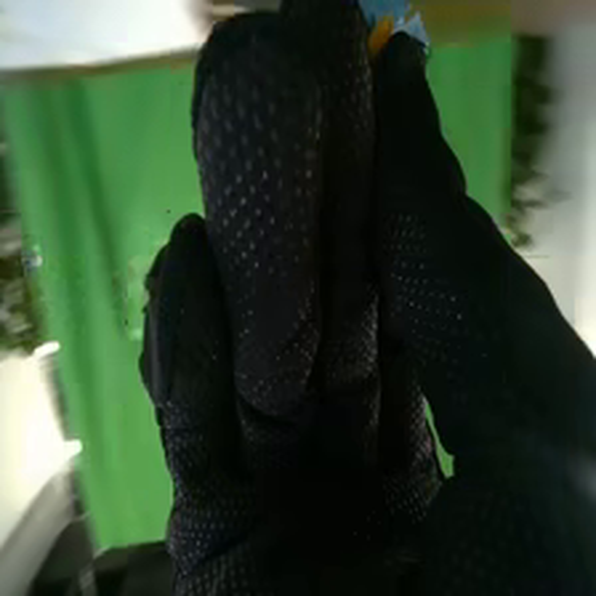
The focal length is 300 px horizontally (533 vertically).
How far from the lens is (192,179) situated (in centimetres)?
119.7

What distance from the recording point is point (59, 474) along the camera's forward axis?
10.502 ft

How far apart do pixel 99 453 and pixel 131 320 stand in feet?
1.285

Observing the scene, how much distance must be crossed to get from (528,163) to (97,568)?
4.226m

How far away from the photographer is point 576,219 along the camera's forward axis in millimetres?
2322

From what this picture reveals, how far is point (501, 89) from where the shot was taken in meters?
1.146

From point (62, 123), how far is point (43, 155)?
0.096 meters

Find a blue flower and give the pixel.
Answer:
(413, 22)

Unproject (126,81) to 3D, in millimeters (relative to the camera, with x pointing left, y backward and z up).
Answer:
(660, -1128, 458)

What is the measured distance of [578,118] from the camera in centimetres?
226.0

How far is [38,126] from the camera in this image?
1105 mm

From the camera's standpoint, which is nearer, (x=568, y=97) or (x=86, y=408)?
(x=86, y=408)

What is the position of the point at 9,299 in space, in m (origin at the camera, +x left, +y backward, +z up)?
(2.385, -2.443, -0.014)

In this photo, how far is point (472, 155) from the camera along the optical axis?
47.20 inches

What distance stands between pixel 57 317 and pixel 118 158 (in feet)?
1.475

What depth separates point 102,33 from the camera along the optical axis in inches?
10.09

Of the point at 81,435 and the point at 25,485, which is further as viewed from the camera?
the point at 25,485
